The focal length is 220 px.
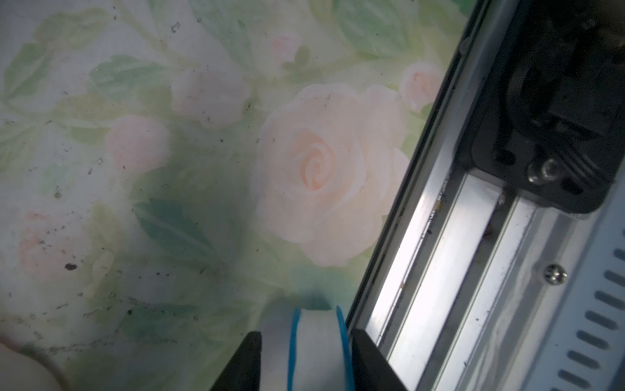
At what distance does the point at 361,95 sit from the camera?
4.70 inches

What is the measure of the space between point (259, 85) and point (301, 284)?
0.11 metres

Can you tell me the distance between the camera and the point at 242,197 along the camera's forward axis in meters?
0.12

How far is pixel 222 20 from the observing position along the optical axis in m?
0.12

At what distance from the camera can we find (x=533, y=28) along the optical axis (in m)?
0.11

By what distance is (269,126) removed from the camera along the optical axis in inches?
4.79

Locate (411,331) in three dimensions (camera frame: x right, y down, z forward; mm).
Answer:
(58, 64, 121)

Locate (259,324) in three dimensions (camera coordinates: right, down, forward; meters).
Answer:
(-0.026, 0.061, 0.124)

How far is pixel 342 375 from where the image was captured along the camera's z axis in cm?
7.9

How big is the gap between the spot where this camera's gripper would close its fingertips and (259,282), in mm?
40

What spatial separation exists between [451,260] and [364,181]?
2.45 inches

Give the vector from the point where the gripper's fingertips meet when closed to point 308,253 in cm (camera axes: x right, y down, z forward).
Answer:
(0.2, -2.7, 2.7)

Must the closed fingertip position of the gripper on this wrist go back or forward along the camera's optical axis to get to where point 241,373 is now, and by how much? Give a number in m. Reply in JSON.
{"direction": "back", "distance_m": 0.027}

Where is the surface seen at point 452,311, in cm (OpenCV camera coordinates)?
(8.1, 5.3, 12.0)

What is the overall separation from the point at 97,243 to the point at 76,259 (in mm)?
15

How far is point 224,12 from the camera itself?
0.396 feet

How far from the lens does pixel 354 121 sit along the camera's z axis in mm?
120

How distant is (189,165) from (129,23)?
0.08 m

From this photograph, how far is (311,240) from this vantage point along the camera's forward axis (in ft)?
0.40

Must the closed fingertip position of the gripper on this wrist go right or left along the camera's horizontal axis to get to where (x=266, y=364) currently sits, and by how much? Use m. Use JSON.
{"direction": "left", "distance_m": 0.022}

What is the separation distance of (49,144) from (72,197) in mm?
31

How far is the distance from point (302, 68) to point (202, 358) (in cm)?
16.3
